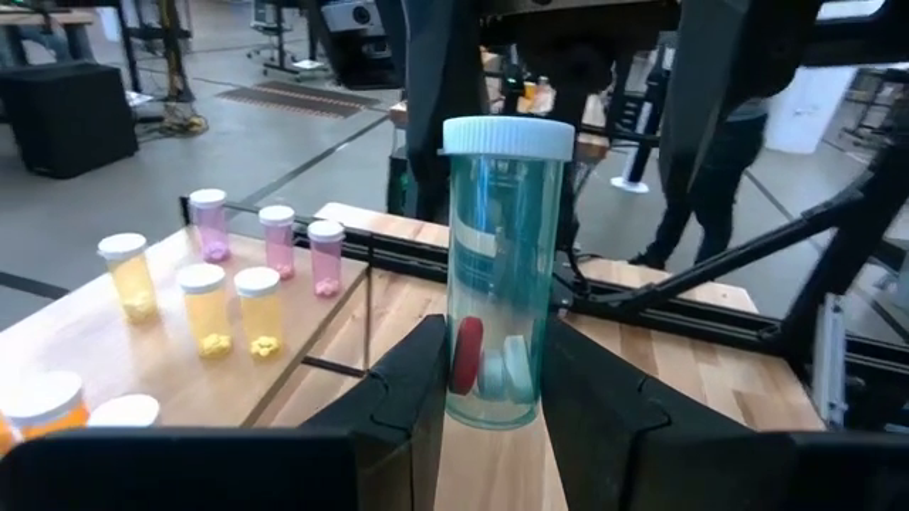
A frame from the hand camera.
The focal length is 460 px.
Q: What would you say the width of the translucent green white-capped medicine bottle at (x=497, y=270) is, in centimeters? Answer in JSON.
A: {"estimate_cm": 2.2}
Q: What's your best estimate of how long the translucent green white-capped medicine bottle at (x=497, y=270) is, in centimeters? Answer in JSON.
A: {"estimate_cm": 6.2}
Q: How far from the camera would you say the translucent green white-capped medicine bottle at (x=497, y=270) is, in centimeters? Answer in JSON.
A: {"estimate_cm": 9.1}
